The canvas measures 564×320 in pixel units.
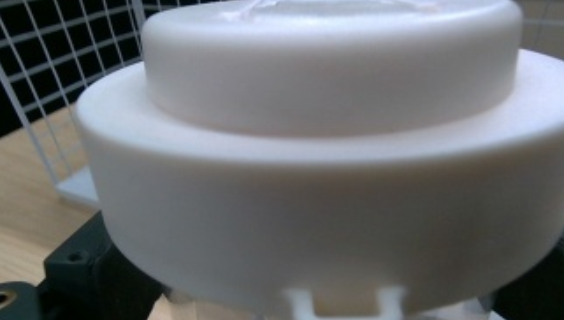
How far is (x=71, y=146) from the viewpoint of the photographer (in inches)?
17.38

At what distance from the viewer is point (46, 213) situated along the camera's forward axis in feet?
1.12

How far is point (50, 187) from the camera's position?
0.38 meters

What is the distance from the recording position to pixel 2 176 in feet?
1.32

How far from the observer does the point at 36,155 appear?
43.5 cm

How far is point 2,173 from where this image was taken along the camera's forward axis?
40.8cm

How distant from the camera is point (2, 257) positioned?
0.979ft

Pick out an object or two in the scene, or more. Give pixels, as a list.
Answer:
- lidded cup (336, 153)
